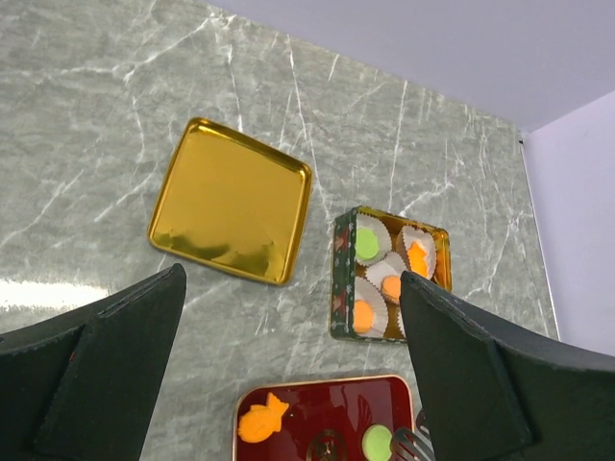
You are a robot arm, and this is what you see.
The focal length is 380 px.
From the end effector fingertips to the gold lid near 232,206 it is 33 cm.
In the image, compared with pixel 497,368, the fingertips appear higher.
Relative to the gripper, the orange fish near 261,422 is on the left.
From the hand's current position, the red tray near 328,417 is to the right.
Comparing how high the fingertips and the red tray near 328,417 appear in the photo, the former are higher.
